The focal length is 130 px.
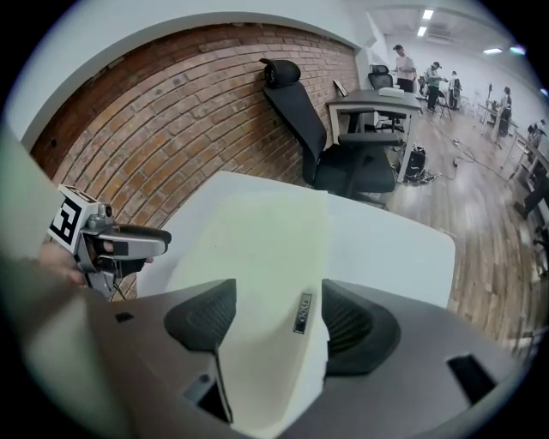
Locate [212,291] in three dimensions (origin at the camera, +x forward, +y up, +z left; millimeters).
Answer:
(74, -48, 42)

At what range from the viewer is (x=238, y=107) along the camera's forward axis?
0.530 m

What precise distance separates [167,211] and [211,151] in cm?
34.7

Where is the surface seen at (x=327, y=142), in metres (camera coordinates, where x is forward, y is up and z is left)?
(1.182, 0.770, -0.528)

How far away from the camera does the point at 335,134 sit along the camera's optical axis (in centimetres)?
115.4

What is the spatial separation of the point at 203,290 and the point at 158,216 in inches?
24.91

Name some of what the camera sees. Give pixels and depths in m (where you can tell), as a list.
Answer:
- black office chair (317, 128): 0.743 m
- desk (378, 99)
- slab (265, 249)

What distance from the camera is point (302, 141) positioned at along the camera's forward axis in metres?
0.609

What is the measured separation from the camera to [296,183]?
3.555ft

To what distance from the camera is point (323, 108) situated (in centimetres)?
94.9

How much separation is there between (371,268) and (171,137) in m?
0.734

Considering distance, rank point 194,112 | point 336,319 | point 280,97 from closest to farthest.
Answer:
point 336,319 < point 194,112 < point 280,97

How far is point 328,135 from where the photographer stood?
1143mm

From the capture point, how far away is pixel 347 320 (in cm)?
6.7

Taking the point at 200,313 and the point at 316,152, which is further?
the point at 316,152

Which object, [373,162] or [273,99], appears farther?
[373,162]

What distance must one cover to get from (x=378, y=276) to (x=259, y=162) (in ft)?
2.558

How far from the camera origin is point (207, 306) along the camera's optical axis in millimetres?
61
